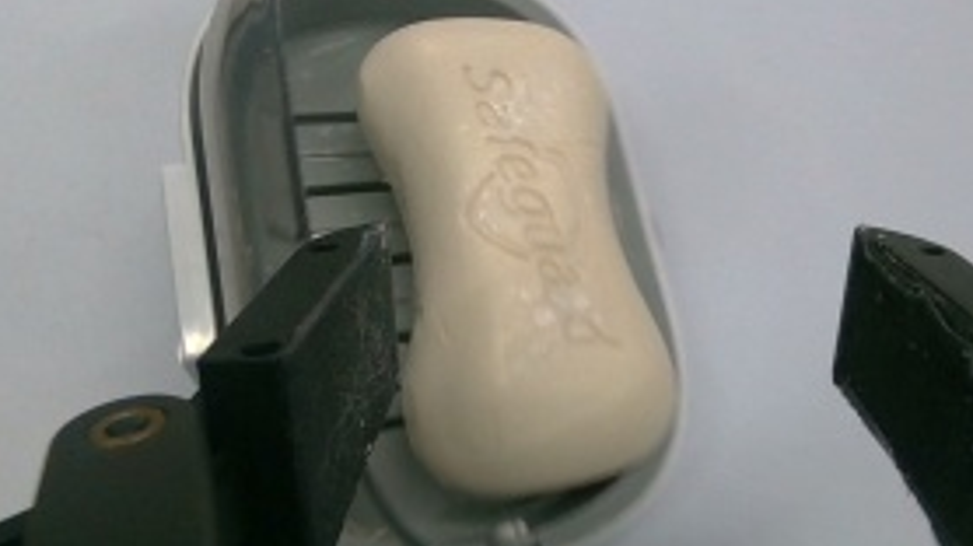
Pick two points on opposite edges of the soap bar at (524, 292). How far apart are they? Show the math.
Physical size ~ 9.6 cm
Endpoints: (484, 19), (553, 490)
Apparent size = sqrt((553 - 484)**2 + (490 - 19)**2) = 476 px
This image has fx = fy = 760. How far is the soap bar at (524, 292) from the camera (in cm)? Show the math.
Distance from the camera = focal length * physical size / apparent size = 760 * 9.6 / 476 = 15.3 cm
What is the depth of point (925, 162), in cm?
21.8
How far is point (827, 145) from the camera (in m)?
0.21
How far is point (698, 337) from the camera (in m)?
0.20
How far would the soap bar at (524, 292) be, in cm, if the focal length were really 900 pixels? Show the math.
Distance from the camera = focal length * physical size / apparent size = 900 * 9.6 / 476 = 18.2 cm
